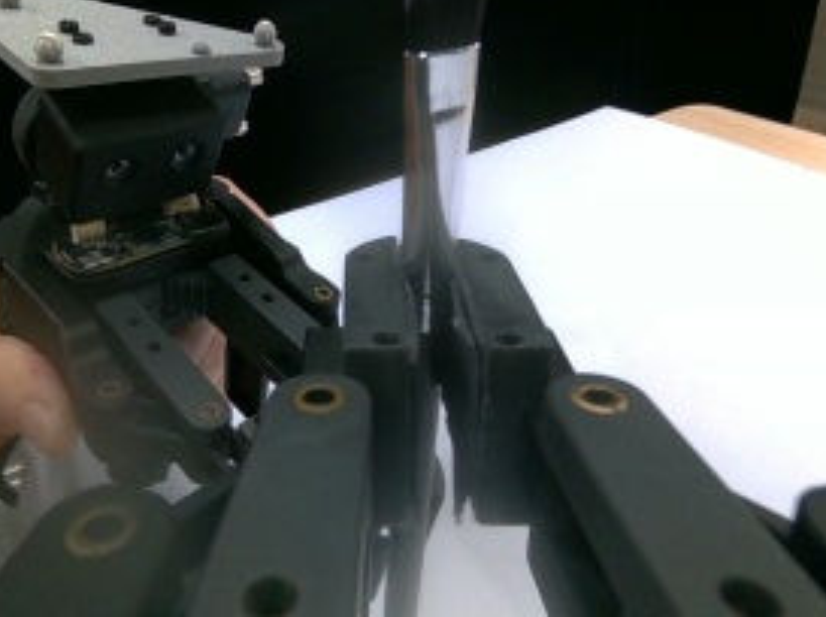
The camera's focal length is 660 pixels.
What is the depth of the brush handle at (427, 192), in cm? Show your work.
Actual size ≈ 3.2 cm
Edge pixels: (418, 291), (441, 53)
Apparent size = √((441 − 418)² + (291 − 53)²) = 239 px
Depth = focal length × actual size ÷ apparent size = 660 × 3.2 ÷ 239 = 8.8 cm
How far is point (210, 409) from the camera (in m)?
0.142
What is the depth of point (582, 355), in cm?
31.7
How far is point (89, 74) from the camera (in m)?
0.136
